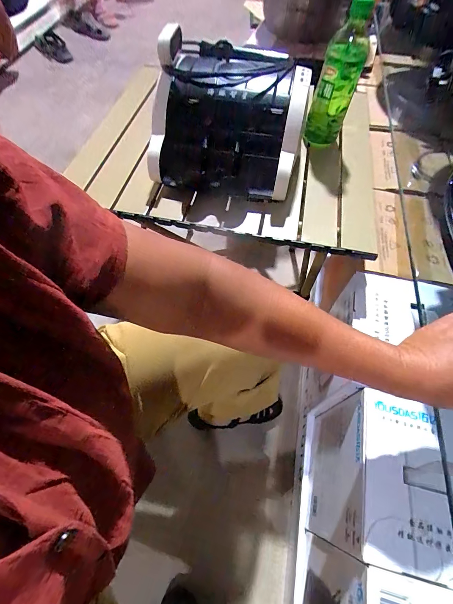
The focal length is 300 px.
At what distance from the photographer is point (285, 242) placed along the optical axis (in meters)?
0.468

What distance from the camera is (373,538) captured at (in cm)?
33.7

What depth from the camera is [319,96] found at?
1.764 feet

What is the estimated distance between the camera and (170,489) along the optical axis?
717 mm

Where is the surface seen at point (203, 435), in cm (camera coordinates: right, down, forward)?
(-5.7, 33.5, 76.6)

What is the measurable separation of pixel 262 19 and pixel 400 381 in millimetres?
1308

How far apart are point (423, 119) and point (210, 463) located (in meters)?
0.918

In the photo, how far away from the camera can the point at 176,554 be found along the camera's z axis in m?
0.659

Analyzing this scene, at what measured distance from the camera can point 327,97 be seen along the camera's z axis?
1.717 feet

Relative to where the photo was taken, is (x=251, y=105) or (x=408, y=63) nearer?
(x=251, y=105)

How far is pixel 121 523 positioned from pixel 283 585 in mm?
527

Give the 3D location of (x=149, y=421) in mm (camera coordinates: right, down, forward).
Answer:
(-110, 171, 437)

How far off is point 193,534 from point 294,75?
0.923 metres

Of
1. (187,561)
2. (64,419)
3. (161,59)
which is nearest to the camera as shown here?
(64,419)

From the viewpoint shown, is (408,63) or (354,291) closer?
(354,291)

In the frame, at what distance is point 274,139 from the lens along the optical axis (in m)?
0.485

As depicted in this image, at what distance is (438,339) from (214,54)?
537mm

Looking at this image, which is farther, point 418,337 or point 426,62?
point 426,62

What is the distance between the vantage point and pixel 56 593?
19.1cm

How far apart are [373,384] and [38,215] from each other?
1.016 feet

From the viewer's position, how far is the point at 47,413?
0.199m

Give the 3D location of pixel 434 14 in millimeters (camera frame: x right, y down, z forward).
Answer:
(437, -605, 641)

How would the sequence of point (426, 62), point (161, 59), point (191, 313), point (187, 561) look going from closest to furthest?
point (191, 313)
point (161, 59)
point (187, 561)
point (426, 62)
